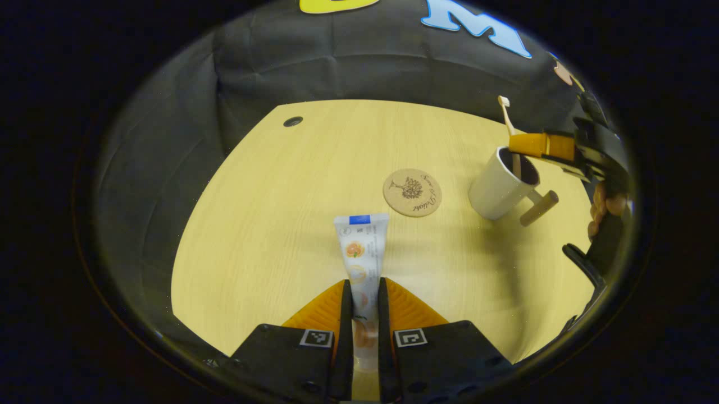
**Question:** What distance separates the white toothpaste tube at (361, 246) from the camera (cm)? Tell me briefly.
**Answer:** The white toothpaste tube at (361, 246) appears at a camera distance of 12.0 centimeters.

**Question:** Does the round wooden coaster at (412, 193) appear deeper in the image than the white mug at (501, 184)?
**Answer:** Yes

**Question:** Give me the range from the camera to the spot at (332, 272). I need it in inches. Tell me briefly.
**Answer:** Seen from the camera, the spot at (332, 272) lies at a depth of 9.9 inches.

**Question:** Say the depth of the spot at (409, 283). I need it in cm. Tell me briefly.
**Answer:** From the lens, the spot at (409, 283) is about 23.8 centimeters away.

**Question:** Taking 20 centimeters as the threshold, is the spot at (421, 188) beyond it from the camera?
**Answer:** Yes

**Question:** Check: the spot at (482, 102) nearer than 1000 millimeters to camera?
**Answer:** Yes

